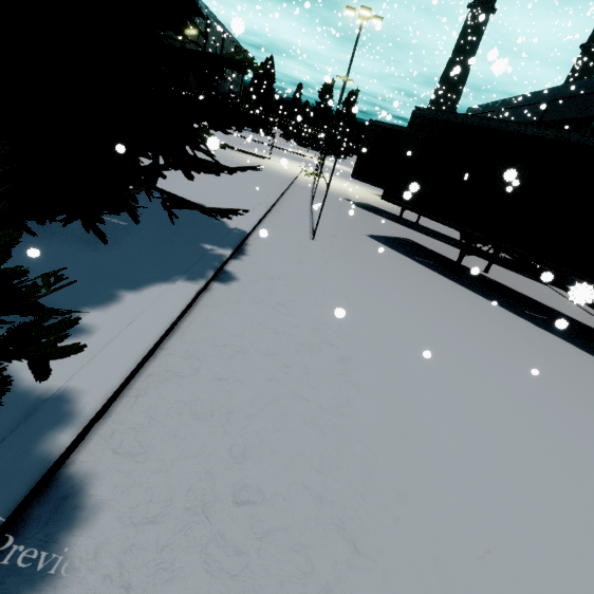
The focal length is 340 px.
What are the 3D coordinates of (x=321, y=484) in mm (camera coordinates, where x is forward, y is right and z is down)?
(2710, 203, 1545)

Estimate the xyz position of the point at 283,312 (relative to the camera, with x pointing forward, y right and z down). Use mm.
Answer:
(5212, -205, 241)

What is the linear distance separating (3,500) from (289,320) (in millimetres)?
3575

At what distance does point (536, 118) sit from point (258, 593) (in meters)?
38.1

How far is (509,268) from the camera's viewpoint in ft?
46.5

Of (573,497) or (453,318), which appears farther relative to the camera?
(453,318)

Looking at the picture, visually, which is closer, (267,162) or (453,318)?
(453,318)

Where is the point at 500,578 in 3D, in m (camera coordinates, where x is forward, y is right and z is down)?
(2.48, 1.56, 2.16)

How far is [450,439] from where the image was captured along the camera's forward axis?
12.3ft

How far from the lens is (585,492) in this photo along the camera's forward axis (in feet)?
11.7

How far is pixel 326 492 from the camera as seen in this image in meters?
2.67

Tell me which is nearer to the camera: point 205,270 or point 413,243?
point 205,270

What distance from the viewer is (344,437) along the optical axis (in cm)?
328

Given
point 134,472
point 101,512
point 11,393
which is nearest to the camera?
point 101,512

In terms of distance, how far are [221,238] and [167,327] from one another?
358 cm

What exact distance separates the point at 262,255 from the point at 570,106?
102 feet

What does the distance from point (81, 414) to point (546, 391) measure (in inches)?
252

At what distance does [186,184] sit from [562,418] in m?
10.8

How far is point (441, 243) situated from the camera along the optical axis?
15186mm

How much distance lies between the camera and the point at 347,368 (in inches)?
171

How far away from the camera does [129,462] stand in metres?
2.46

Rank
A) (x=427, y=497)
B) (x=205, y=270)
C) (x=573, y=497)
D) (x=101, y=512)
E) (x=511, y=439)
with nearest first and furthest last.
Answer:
(x=101, y=512)
(x=427, y=497)
(x=573, y=497)
(x=511, y=439)
(x=205, y=270)

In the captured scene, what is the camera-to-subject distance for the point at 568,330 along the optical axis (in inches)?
342
